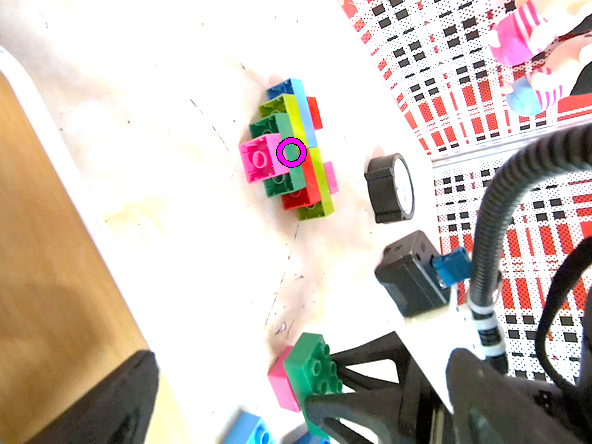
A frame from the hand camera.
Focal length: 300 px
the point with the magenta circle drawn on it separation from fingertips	0.188 meters.
